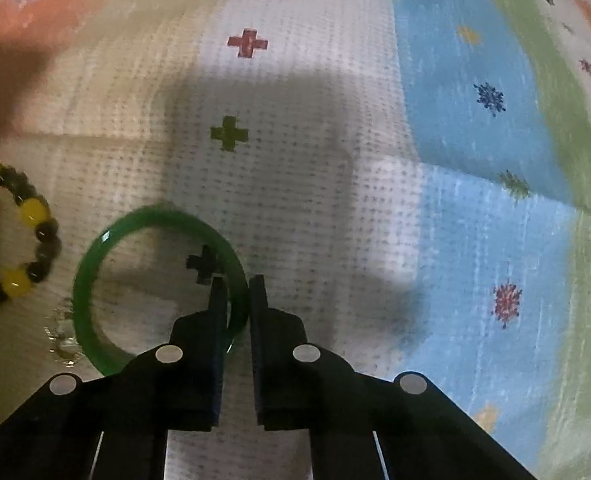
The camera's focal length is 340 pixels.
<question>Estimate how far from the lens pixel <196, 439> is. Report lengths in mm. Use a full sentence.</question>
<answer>The range from the camera to pixel <196, 439> is 113 mm.</answer>
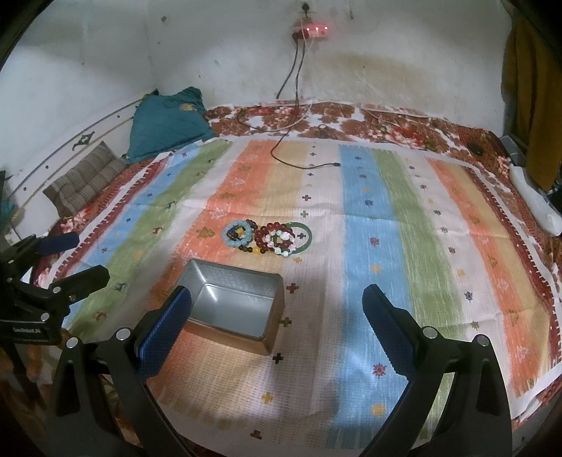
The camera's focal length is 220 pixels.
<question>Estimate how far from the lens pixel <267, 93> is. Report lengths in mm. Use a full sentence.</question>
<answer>The range from the camera to pixel <267, 93> is 952 mm.</answer>
